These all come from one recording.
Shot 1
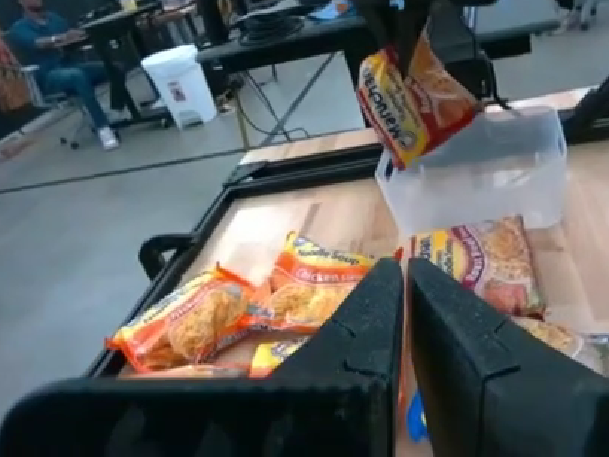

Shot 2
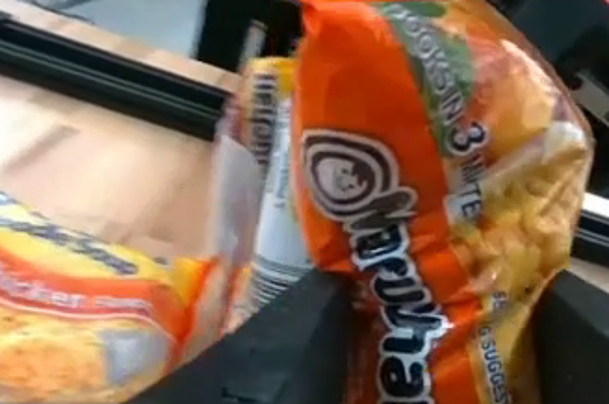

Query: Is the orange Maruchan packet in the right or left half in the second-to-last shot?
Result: right
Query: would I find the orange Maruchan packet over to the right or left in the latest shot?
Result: right
